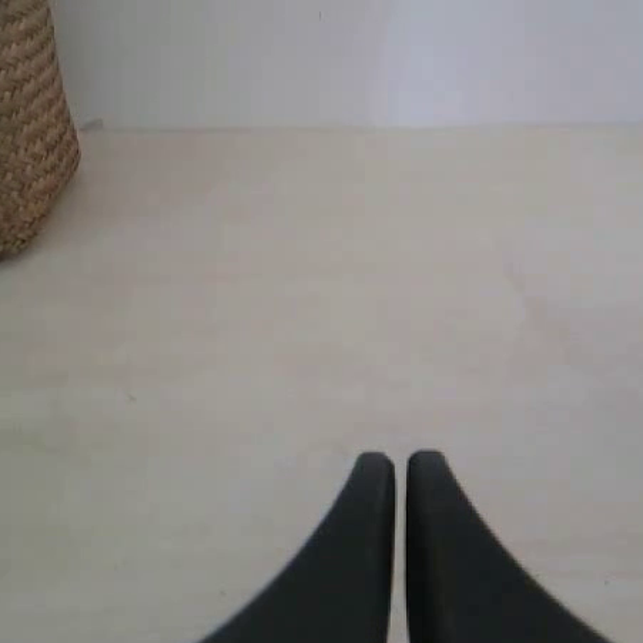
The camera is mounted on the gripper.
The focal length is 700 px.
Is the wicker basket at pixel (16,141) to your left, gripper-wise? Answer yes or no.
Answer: yes
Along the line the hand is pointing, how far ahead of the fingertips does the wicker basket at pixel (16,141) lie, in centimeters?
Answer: 35.6 centimeters
